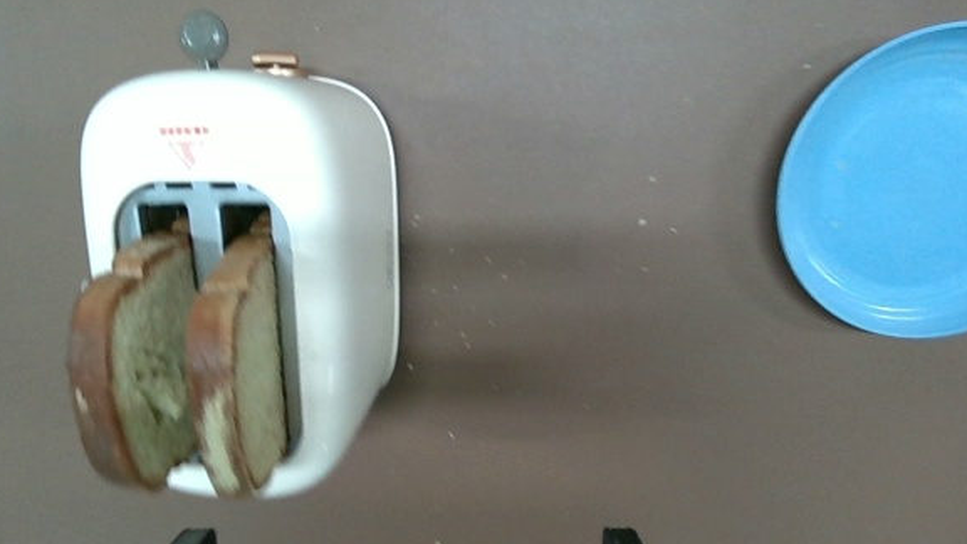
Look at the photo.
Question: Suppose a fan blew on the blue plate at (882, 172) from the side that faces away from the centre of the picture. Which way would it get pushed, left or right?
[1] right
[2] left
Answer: [2] left

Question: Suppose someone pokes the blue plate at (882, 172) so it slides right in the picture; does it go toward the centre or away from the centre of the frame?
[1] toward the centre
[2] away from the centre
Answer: [2] away from the centre

